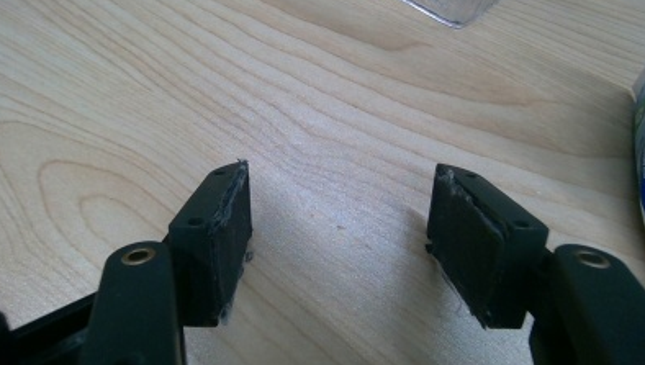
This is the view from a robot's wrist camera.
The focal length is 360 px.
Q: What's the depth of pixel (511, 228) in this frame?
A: About 0.067 meters from the camera.
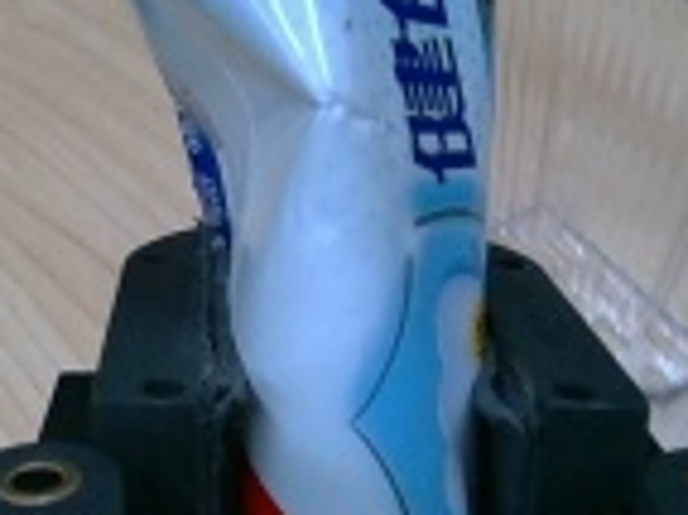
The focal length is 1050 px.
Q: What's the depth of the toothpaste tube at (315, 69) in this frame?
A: About 0.075 meters from the camera.
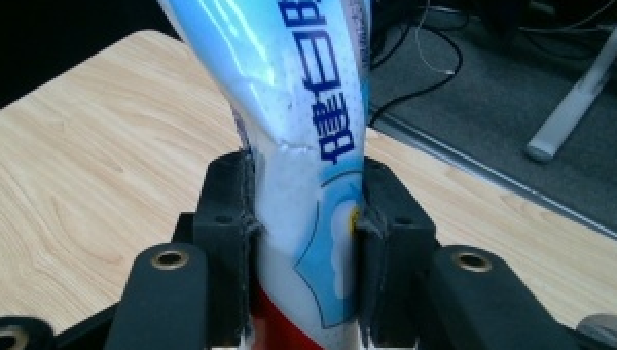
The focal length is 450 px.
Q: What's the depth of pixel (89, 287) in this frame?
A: About 0.308 meters from the camera.
